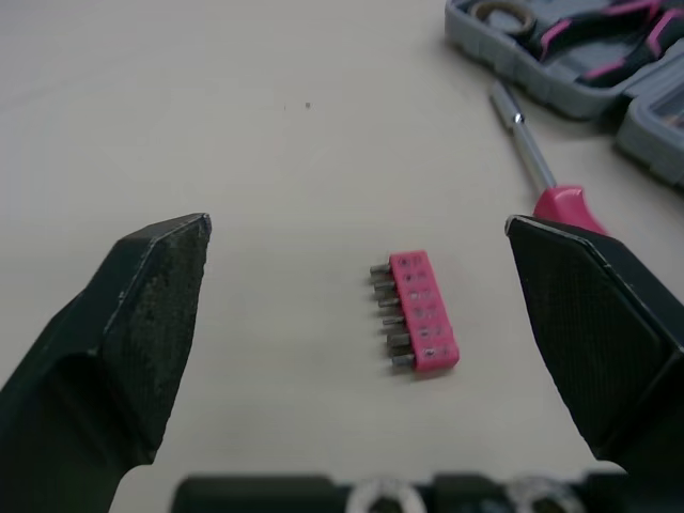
The spot at <658, 149> is at a depth of 8 inches.
The spot at <534, 140> is at a depth of 9 inches.
The spot at <618, 34> is at a depth of 10 inches.
The spot at <481, 112> is at a depth of 10 inches.
The spot at <548, 165> is at a depth of 8 inches.
The spot at <119, 324> is at a depth of 2 inches.
